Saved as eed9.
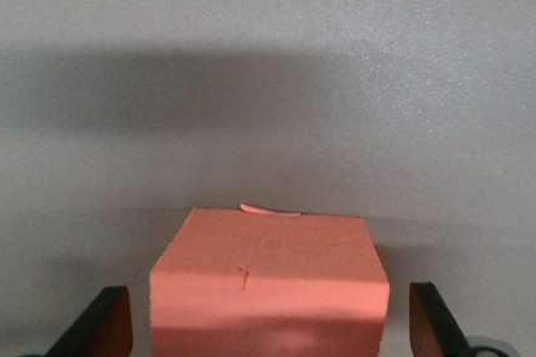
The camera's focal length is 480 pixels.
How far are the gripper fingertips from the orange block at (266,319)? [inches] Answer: 1.7
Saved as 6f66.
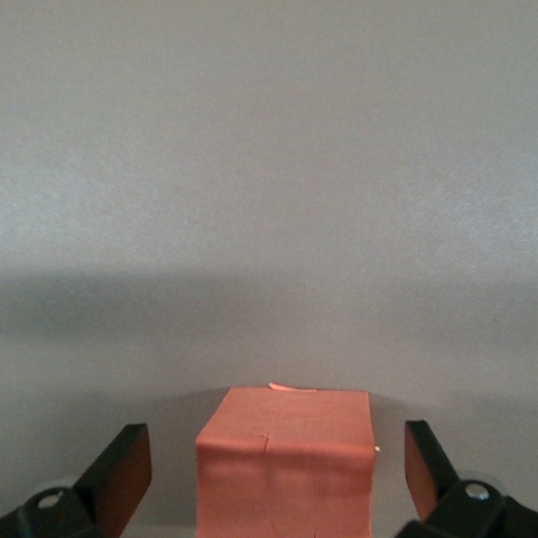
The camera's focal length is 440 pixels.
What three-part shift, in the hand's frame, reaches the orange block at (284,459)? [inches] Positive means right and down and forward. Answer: (0.1, 0.0, -0.8)
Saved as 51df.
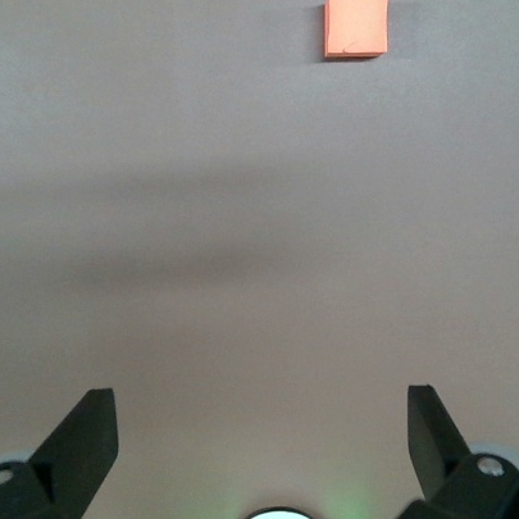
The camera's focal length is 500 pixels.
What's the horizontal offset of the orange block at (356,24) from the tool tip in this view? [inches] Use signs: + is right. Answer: 3.1
